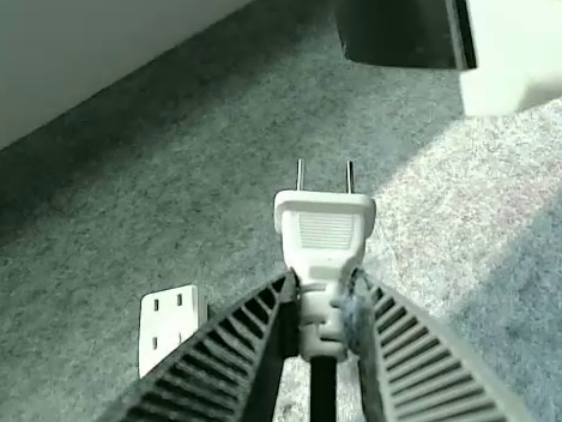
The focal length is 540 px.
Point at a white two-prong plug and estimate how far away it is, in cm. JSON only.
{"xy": [325, 228], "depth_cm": 13.2}
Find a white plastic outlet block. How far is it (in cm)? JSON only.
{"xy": [173, 312], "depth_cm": 27.0}
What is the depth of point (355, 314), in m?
0.122
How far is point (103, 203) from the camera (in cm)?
36.7
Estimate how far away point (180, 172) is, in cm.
37.8
